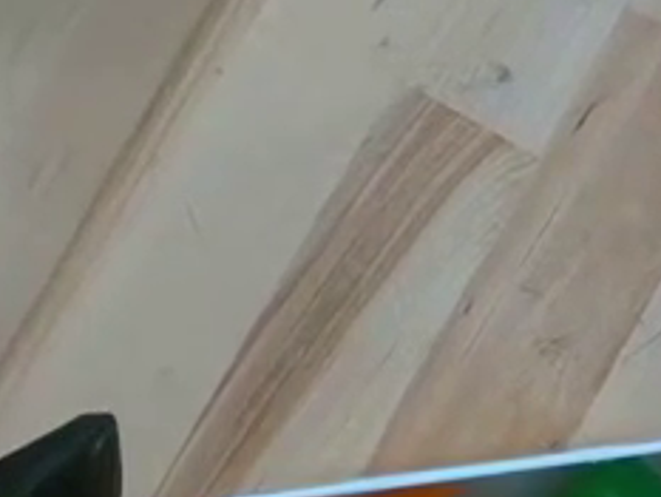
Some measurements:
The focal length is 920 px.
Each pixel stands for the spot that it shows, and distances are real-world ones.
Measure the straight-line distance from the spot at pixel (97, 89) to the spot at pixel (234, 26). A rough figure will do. Approximately 42 mm
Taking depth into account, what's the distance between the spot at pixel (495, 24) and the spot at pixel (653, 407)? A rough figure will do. Approximately 110 mm
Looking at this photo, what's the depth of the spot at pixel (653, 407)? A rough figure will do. Approximately 236 mm
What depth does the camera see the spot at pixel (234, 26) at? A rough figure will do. Approximately 257 mm
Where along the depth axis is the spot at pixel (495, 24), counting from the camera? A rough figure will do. Approximately 252 mm
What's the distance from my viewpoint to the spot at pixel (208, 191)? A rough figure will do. Approximately 252 mm
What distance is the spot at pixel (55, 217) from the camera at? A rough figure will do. Approximately 254 mm
